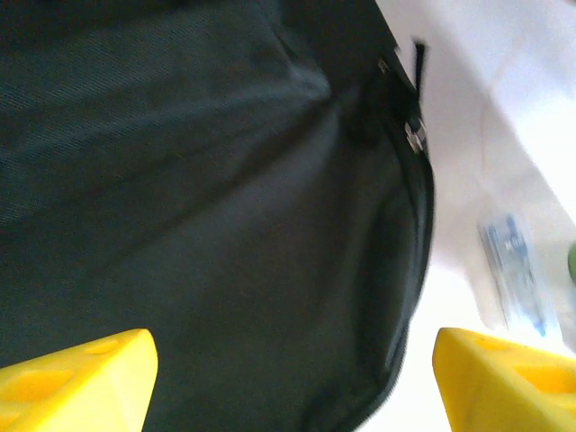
### Which has more distance from the camera: the point at 137,120 or the point at 109,403?
the point at 137,120

### If you measured straight from the point at 417,372 to the point at 237,107 with a ruler, what would you get? Measure in centimetres. No need to be exact.
24 cm

### In three-dimensional space, how far apart are the point at 148,186 and the point at 63,109? Measure in centimetres. No need to be exact.
5 cm

### Which of these two is further from the camera: the point at 417,372, the point at 472,76?
the point at 472,76

### Need depth of the point at 148,186 from the camera. Measure in centimetres. No need to be exact.
18 cm

